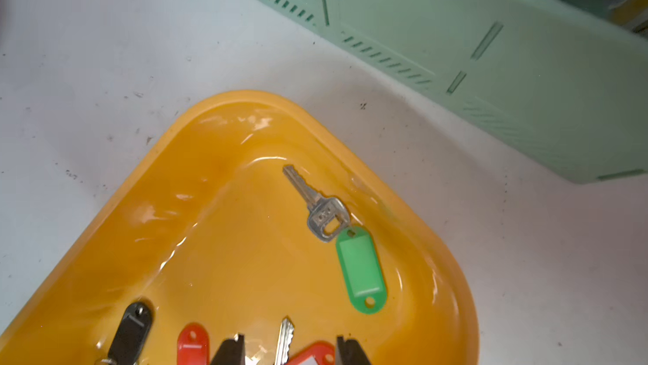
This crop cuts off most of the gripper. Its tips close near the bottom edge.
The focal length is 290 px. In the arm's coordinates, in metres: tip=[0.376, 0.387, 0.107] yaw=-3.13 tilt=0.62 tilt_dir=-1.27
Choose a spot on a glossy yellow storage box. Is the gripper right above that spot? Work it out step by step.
Glossy yellow storage box: pixel (207, 246)
Where the gripper would land: (325, 297)
Offset right in the image: about -0.083 m
Offset up in the image: about 0.028 m
Image right, in the arm's axes = (cos(yaw), sin(yaw)) = (cos(-3.13), sin(-3.13)) = (-1.000, -0.012)
Image up, in the arm's axes = (-sin(yaw), cos(yaw)) = (0.012, -1.000)
Move = offset right * image right + offset up * image up = -0.083 * (-1.000, -0.012) + 0.028 * (0.012, -1.000) = (0.083, -0.027) m
Target = tip + move = (0.376, 0.387) + (0.083, -0.027) = (0.459, 0.360) m
Distance to move = sqrt(0.083^2 + (-0.027)^2) = 0.087 m
Lined up (within 0.02 m)? 0.087 >= 0.02, so no
